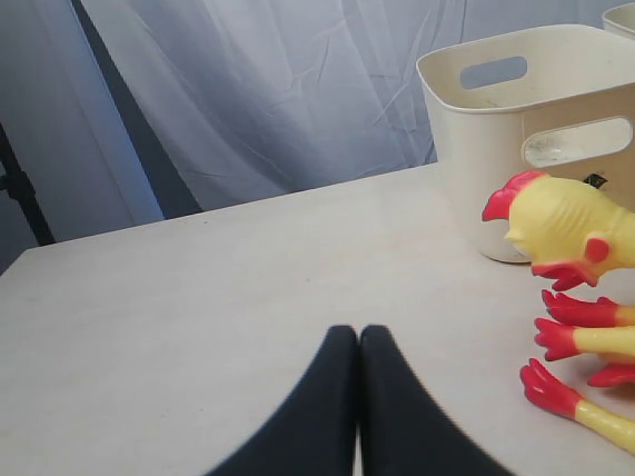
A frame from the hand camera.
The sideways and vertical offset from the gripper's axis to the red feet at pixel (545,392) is 11.0 cm to the right and 13.6 cm down.
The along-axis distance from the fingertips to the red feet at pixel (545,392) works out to 16.5 cm.
